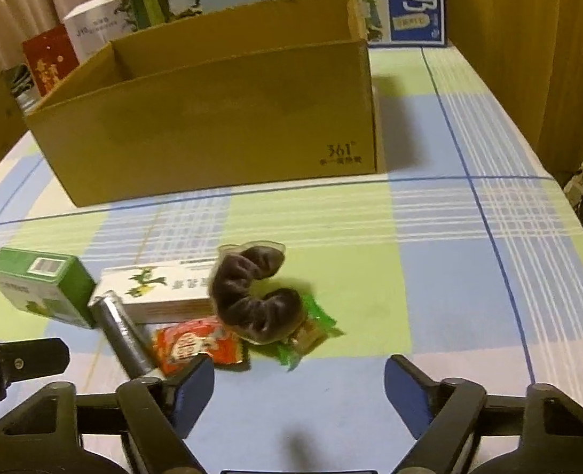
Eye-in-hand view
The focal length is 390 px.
<question>What's the camera's distance to the surface at (406, 206)?</question>
<answer>Approx. 33.0 centimetres</answer>
<question>The surface at (555, 126) vs the surface at (186, 465), which is nearer the lens?</question>
<answer>The surface at (186, 465)</answer>
<question>Where along the depth axis is the surface at (247, 71), counting from the camera?</question>
<answer>Approx. 29.6 centimetres</answer>
<question>Which one is closer to the lens, the surface at (393, 299) or the surface at (514, 344), in this image?</question>
<answer>The surface at (514, 344)</answer>
<question>Tell me how far into the scene the surface at (314, 360) sits, measured from the camera.</question>
<answer>Approx. 24.2 centimetres</answer>
<question>Can you measure the surface at (555, 126) to the surface at (186, 465)?</question>
<answer>Approx. 99.1 centimetres</answer>
<question>How far apart, point to point, are the surface at (514, 344) and the surface at (247, 71)?</question>
<answer>Approx. 27.6 centimetres</answer>
